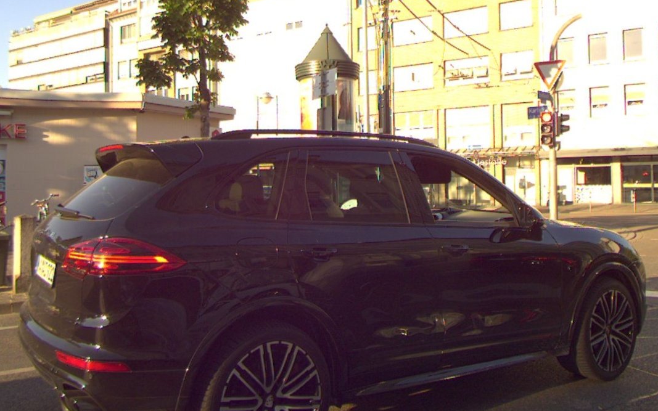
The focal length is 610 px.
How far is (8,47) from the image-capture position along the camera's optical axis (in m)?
66.3

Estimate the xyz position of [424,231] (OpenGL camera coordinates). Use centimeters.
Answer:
(57, -15, -376)

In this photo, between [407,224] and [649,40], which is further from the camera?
[649,40]

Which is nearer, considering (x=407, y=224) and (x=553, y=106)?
(x=407, y=224)

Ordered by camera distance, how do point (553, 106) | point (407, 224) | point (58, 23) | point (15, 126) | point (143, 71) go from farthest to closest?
point (58, 23), point (553, 106), point (15, 126), point (143, 71), point (407, 224)

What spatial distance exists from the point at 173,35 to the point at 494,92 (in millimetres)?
32663

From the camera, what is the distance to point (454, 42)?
133 feet

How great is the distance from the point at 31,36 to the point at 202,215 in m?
71.4

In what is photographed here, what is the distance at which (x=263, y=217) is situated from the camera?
3.20 metres

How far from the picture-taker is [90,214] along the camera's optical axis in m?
2.83

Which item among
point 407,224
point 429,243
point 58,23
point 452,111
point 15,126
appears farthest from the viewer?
point 58,23

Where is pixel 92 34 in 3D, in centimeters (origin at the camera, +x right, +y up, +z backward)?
(-2391, 1658, -5886)

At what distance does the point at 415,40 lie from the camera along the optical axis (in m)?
41.9

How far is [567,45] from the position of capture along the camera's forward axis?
1624 inches

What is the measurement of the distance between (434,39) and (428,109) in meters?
4.62

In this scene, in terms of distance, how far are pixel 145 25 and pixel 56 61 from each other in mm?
59281

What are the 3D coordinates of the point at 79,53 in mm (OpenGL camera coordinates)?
(-25634, 14953, -59929)

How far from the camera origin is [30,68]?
211 ft

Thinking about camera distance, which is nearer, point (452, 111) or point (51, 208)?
point (51, 208)

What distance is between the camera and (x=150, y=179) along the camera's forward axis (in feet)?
9.54

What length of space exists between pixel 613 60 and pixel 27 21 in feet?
194

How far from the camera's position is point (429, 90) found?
41.6 meters

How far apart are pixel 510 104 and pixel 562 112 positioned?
314 centimetres
